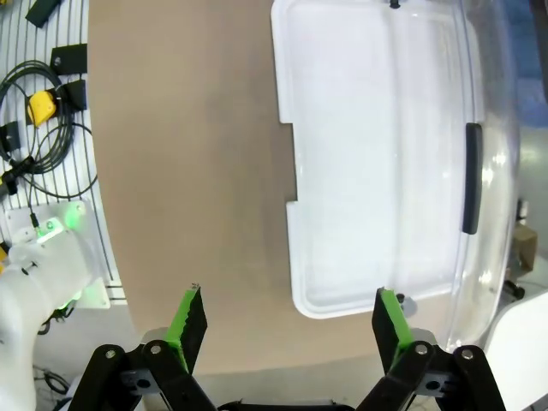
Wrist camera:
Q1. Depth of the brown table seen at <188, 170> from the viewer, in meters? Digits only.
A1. 0.402

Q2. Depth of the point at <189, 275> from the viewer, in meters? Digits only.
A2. 0.447

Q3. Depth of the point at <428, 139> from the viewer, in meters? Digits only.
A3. 0.404

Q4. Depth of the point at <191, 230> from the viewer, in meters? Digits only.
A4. 0.427

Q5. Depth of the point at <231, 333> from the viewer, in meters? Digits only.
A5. 0.485

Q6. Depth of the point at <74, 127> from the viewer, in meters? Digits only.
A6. 0.497

